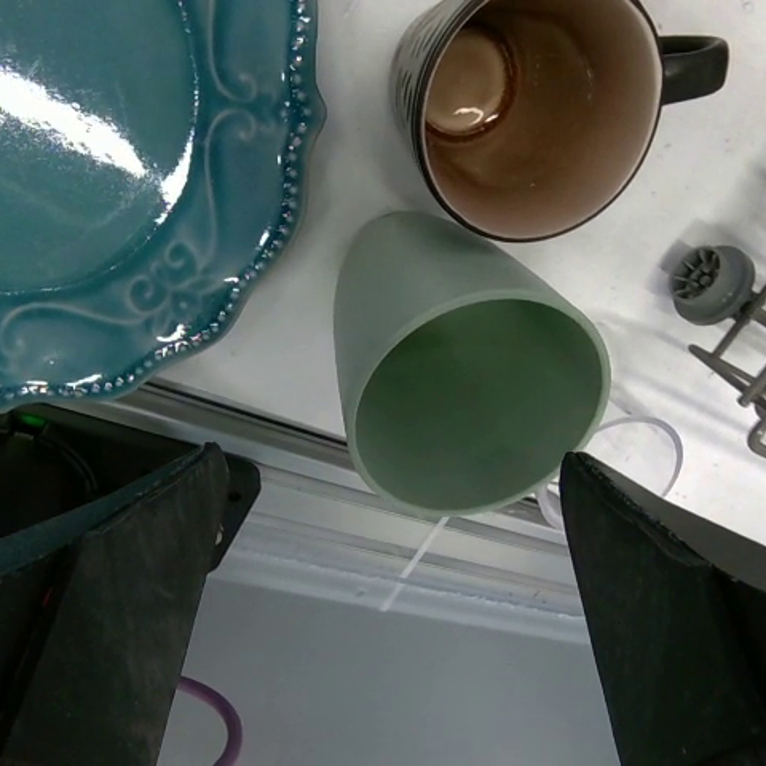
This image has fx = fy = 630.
Does a rightward nudge carry the dark brown mug located at 538,112 away from the centre or toward the centre of the image?
1. away from the centre 2. toward the centre
1
If pixels are streamed from the bottom row upward, does the dark brown mug located at 538,112 arrive before the pale green mug located at 466,377?
1. no 2. yes
1
Splitting the photo down the middle, which half would be wrong to throw away if the dark brown mug located at 538,112 is needed, left or right?
1. right 2. left
1
